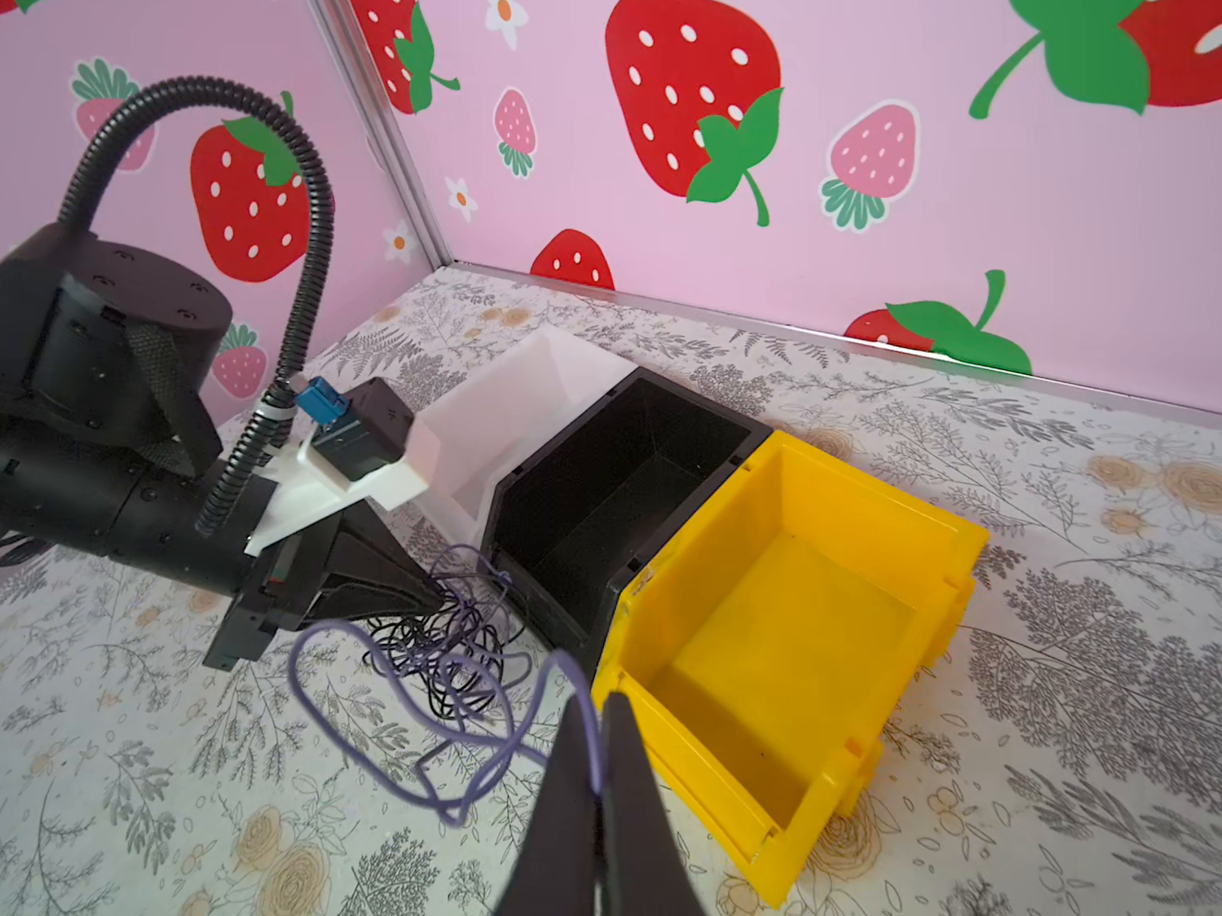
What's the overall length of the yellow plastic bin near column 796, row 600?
Lengthwise, the yellow plastic bin near column 796, row 600 comes in at around 7.1 inches.
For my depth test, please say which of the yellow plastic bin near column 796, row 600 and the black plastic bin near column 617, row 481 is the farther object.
When the yellow plastic bin near column 796, row 600 and the black plastic bin near column 617, row 481 are compared by camera distance, the farther is the black plastic bin.
